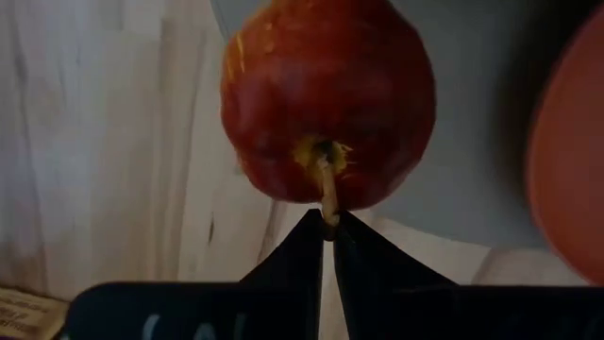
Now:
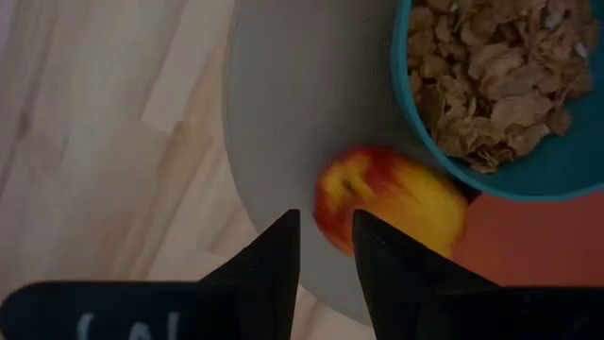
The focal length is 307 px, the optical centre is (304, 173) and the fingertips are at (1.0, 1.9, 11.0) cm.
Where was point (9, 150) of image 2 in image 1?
[18, 98]
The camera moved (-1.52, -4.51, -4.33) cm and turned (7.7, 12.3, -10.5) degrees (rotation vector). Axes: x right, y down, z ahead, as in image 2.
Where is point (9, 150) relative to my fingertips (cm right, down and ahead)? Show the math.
Match in image 1: (18, 98)
Lens distortion: small
With the camera's turn undone = (18, 98) rotated by (-7.7, -12.3, 10.5) degrees = (-100, 58)
Disparity in x = -100 - 9 = -109 px
Pixels from centre = -100 - 304 = -404 px
Depth = (focal length × move right - pixels from centre × move ahead) / disparity = (307 × (-1.52) - (-404) × (-4.33)) / (-109) = (-466.64 - 1749.32) / (-109) = -2215.96 / (-109) = 20.3 cm
Right of the camera ≈ -19.8 cm
Down from the camera ≈ -1.5 cm
From the fingertips = (right, down, depth) - fingertips = (-19.8, -1.5, 20.3) - (1.0, 1.9, 11.0) = (-20.8, -3.4, 9.3) cm
Would closing now pinch that exact spot? no
